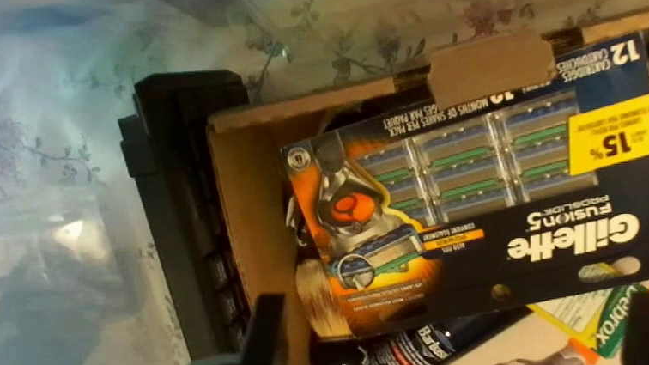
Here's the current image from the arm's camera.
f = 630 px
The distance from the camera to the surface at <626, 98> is 316mm.
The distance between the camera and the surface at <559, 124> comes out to 329mm.
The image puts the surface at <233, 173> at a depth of 346mm.
